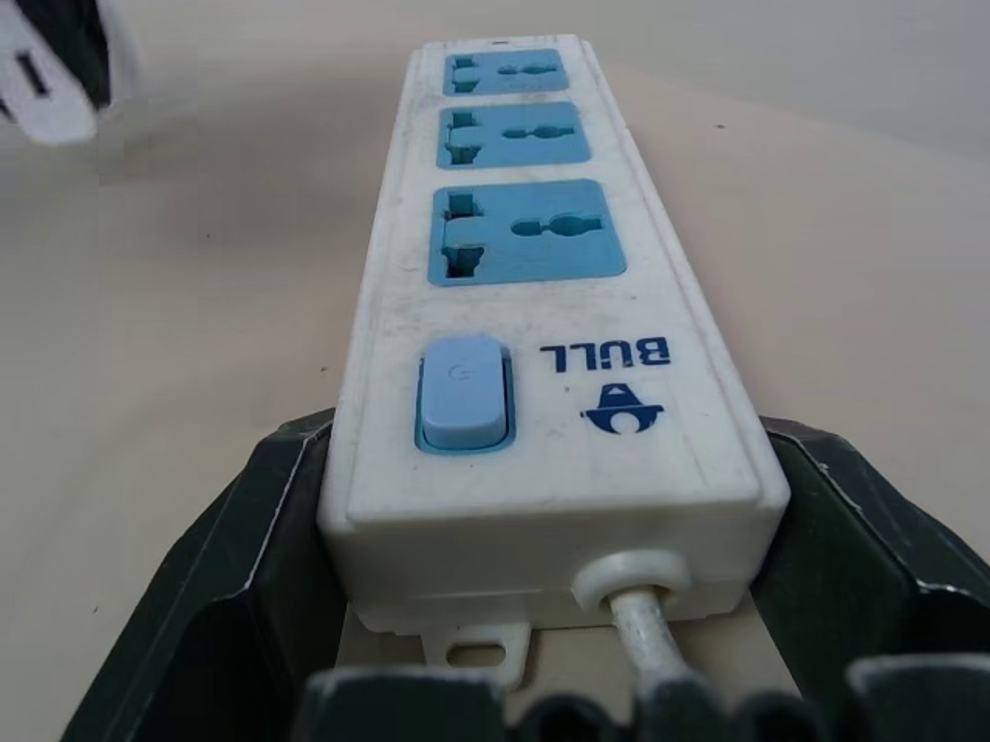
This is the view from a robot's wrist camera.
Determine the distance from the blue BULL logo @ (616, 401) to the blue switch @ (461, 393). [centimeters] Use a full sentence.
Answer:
From the blue BULL logo @ (616, 401) to the blue switch @ (461, 393) it is 2.0 centimeters.
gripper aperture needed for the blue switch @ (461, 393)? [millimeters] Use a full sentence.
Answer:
The span of the blue switch @ (461, 393) from edge to edge is 10 millimeters.
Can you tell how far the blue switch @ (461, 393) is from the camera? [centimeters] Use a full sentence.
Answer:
From the viewpoint of this photo, the blue switch @ (461, 393) is 7.6 centimeters away.
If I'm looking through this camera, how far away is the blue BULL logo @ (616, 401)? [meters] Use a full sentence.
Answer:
From the lens, the blue BULL logo @ (616, 401) is about 0.078 meters away.
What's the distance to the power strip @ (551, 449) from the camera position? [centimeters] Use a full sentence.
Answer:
The distance from the camera to the power strip @ (551, 449) is 7.3 centimeters.
